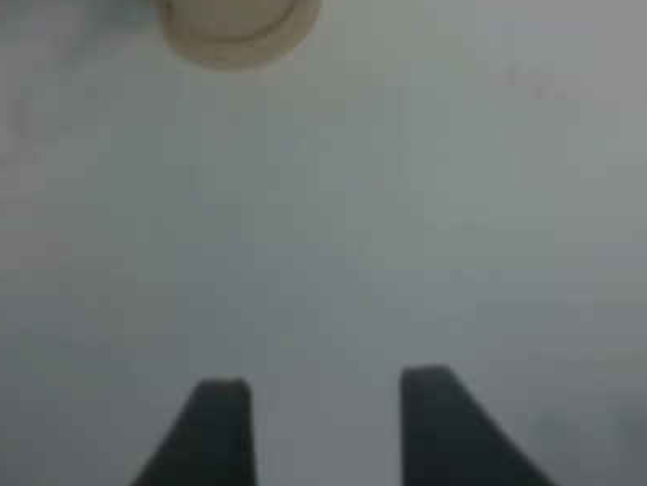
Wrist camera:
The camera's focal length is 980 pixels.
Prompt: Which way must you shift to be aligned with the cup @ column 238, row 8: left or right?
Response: Relative to my fingers, the cup @ column 238, row 8 is on my left.

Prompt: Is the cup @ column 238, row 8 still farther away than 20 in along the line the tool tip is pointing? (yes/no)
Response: No

